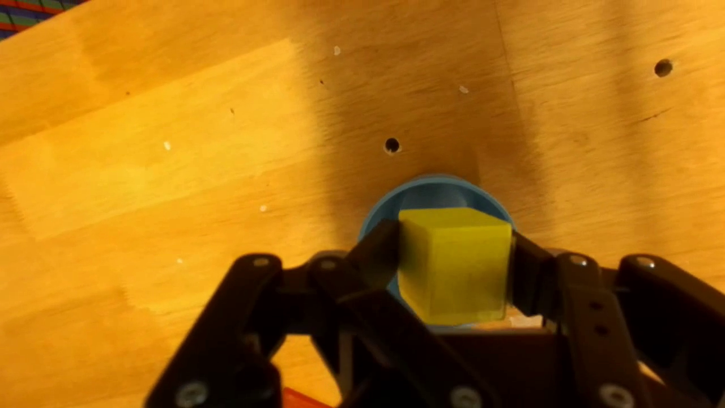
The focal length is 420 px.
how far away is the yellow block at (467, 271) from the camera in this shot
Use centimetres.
roughly 14.5 centimetres
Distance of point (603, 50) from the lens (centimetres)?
roughly 24.1 centimetres
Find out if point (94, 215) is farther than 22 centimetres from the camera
yes
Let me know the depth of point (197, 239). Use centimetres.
roughly 31.9 centimetres
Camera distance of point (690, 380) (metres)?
roughly 0.108 metres
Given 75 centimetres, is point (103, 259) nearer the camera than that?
yes
